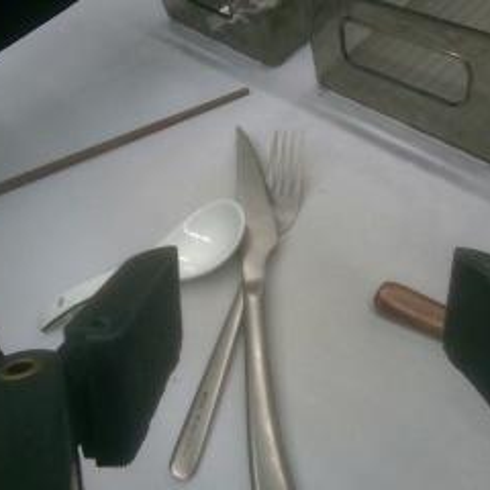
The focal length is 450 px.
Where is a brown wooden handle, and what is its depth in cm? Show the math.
Position in the image: (409, 307)
Edge pixels: (405, 321), (420, 292)
Apparent size = √((420 − 405)² + (321 − 292)²) = 33 px
Real size ≈ 1.6 cm
Distance = focal length × real size ÷ apparent size = 450 × 1.6 ÷ 33 = 21.8 cm
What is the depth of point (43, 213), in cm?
30.7
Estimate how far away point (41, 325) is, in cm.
25.1
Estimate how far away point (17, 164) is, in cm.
34.2
